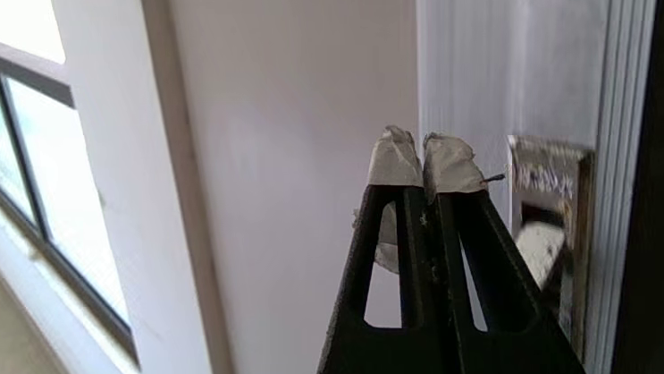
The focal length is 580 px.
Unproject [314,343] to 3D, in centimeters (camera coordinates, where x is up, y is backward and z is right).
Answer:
(-18.7, -69.6, -2.2)

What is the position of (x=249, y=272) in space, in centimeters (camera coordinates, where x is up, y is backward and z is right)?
(-11.1, -75.7, -10.8)

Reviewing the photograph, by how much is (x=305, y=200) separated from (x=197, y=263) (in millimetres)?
320

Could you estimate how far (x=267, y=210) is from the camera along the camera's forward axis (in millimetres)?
671

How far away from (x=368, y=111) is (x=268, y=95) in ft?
0.469

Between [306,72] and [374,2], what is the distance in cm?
11.4

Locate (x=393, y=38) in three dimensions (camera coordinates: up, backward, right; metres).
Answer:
(0.118, -0.451, 0.048)

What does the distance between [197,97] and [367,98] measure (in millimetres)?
290

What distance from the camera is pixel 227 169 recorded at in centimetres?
71.2

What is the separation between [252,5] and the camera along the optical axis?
0.570m

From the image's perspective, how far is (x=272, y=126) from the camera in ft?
2.001

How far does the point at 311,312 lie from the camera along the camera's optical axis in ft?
2.212

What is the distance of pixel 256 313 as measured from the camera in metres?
0.779

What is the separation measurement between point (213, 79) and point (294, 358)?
1.186ft

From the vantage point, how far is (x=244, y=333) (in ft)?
2.724

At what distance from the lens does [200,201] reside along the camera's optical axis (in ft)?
2.612

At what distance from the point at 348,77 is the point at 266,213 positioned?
0.233 m

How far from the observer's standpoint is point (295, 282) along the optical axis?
67.8cm
